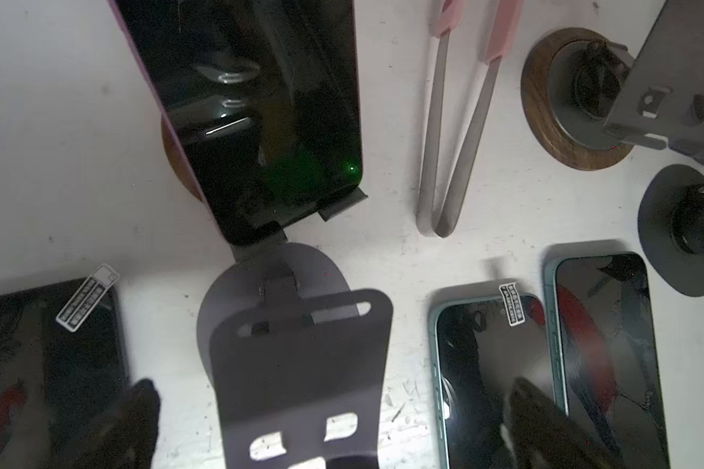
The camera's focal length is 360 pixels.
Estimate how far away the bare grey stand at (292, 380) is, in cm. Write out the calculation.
True size: about 5.6 cm
Edges: (208, 380), (384, 380)
Size in pixels = 384 - 208 = 176 px
Depth = focal length * true size / size in pixels = 360 * 5.6 / 176 = 11.5 cm
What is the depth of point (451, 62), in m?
0.233
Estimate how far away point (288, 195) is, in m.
0.159
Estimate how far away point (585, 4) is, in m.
0.262
